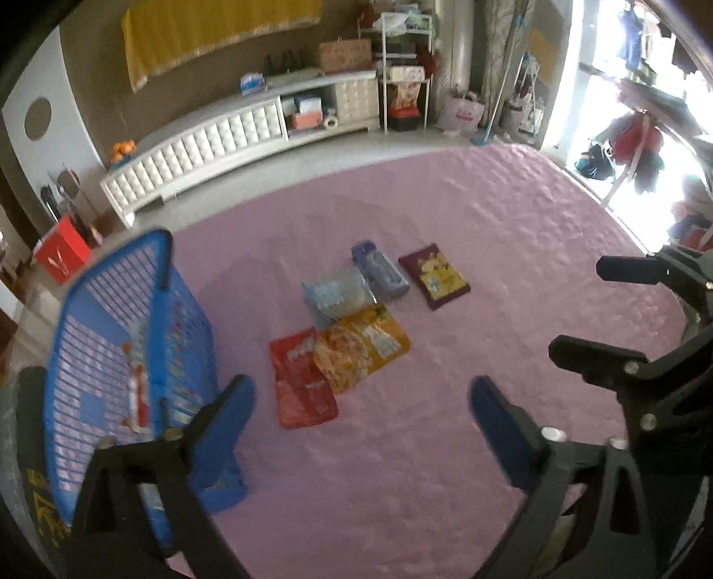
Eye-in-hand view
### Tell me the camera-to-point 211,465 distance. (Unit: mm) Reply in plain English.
Point 211,465 appears at a camera distance of 65 mm.

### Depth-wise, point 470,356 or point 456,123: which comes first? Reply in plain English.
Looking at point 470,356 and point 456,123, what sits nearer the lens is point 470,356.

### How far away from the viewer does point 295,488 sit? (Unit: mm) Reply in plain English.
The range from the camera to point 295,488 is 187 mm.

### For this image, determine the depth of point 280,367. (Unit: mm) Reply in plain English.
From the viewpoint of this photo, point 280,367 is 250 mm away.

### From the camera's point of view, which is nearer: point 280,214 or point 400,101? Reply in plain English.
Between point 280,214 and point 400,101, the lens is nearest to point 280,214.

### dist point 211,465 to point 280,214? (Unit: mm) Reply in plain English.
Measured point to point, point 211,465 and point 280,214 are 369 mm apart.

